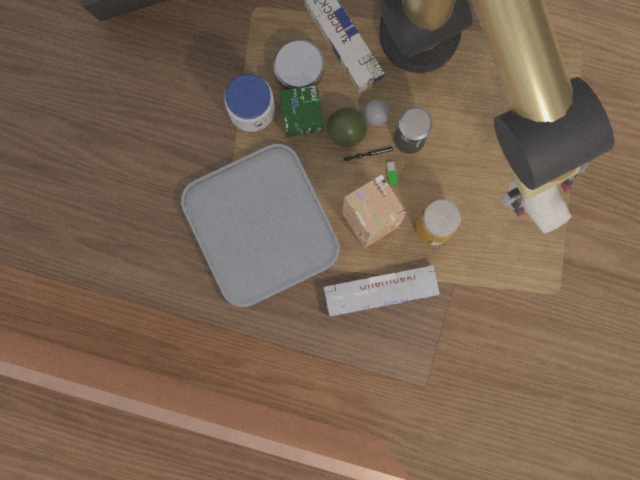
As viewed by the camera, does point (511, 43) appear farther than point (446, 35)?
No

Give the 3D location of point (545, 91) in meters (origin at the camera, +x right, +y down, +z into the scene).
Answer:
(0.274, -0.180, 1.384)

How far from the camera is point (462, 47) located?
1.933 m

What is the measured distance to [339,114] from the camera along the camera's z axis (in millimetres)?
1861

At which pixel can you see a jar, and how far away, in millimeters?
[438, 222], 1774 millimeters

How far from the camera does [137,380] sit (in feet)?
7.317

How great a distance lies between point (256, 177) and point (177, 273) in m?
0.207

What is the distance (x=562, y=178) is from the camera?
59.01 inches

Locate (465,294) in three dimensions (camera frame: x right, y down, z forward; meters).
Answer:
(0.337, 0.126, 2.642)

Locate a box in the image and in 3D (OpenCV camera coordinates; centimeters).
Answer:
[373,211], at (8.0, -4.3, 170.8)

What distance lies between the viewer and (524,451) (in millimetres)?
2606

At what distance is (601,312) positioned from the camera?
2.638 m

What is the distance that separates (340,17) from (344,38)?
1.43 inches

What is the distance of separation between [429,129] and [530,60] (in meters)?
0.429

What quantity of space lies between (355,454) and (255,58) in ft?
2.294

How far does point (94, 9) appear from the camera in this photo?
1789 millimetres

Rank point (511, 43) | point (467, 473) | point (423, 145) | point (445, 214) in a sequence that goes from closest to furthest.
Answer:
point (511, 43) < point (445, 214) < point (423, 145) < point (467, 473)

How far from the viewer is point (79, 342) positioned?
263.2 centimetres
